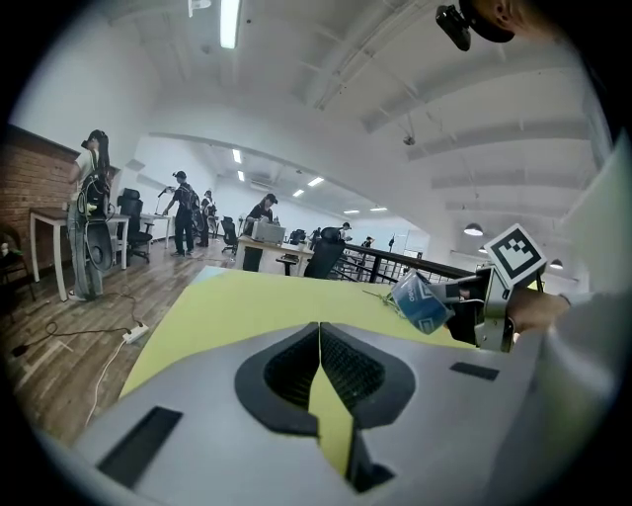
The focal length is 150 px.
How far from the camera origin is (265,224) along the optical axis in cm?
187.7

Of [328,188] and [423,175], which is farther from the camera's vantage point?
[328,188]

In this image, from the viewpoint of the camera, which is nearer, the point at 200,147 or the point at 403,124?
the point at 403,124

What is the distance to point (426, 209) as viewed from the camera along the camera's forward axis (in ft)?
12.992

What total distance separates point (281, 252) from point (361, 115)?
3.073 meters

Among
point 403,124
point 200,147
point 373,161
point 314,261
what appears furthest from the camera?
point 200,147

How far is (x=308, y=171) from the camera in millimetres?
2471

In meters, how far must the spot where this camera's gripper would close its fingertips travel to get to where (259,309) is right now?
0.321

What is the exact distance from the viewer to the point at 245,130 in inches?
72.95

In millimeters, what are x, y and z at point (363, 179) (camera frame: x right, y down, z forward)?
(974, -1503, 2862)

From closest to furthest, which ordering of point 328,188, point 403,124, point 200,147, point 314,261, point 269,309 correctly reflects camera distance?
point 269,309 < point 314,261 < point 403,124 < point 200,147 < point 328,188

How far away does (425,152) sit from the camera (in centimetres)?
270.4

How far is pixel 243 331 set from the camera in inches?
10.49

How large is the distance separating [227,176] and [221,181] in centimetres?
30.8

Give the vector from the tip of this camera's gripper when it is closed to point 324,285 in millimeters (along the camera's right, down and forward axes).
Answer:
(28, 113, 612)

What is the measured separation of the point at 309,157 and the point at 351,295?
2.514m

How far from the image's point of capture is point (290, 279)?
2.282 ft

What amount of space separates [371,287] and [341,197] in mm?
5485

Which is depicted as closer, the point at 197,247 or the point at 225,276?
the point at 225,276

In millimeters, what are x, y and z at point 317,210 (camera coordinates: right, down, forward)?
(14, -1632, 5900)

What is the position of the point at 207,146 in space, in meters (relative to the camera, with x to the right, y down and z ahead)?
(-3.602, -3.454, 3.661)

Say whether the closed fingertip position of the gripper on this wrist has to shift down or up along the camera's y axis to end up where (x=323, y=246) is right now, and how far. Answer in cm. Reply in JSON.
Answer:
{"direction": "up", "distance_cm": 10.4}

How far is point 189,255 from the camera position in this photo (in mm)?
2726

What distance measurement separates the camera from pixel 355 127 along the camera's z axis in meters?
2.535

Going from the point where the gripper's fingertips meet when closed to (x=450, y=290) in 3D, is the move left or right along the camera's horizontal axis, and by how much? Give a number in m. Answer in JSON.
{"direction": "right", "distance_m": 0.177}

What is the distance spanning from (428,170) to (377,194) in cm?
209.2

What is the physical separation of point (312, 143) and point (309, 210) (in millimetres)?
3522
